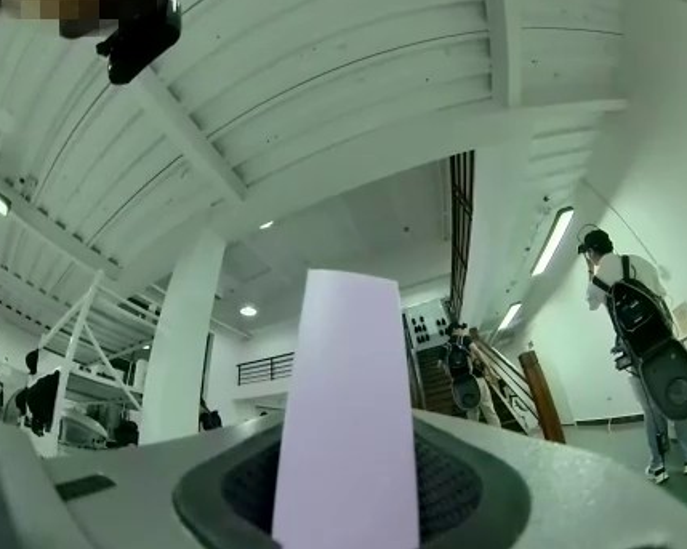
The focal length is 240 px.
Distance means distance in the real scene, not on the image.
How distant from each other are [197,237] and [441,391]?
434.6 centimetres

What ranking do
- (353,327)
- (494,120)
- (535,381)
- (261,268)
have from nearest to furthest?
1. (353,327)
2. (494,120)
3. (535,381)
4. (261,268)

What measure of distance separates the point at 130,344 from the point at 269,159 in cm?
186.0

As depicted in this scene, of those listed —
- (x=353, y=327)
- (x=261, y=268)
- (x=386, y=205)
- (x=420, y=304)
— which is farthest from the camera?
(x=420, y=304)

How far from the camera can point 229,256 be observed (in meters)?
6.429

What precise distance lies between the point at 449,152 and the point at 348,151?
27.53 inches

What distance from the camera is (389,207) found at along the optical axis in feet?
20.109

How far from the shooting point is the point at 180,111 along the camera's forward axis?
1.243m

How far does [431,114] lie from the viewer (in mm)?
1483

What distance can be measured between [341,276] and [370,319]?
23 mm

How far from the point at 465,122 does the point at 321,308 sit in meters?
1.784

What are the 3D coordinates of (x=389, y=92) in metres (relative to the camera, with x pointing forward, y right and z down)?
(1.380, 0.293, -1.205)

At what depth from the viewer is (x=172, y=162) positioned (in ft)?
5.070

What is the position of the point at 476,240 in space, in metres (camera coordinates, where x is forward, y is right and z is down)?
(2.847, 1.694, -0.449)

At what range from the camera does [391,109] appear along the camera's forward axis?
1.474 metres

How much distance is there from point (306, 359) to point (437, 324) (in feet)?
27.945

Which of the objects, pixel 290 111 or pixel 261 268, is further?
pixel 261 268

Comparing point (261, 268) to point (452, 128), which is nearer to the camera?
point (452, 128)

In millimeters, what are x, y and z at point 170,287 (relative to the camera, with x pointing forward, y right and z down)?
(1475, -1194, 73)

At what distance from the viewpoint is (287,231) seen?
617.5 centimetres

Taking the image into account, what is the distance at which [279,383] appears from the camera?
270.93 inches

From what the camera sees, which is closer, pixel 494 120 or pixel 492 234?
pixel 494 120

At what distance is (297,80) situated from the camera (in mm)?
1276
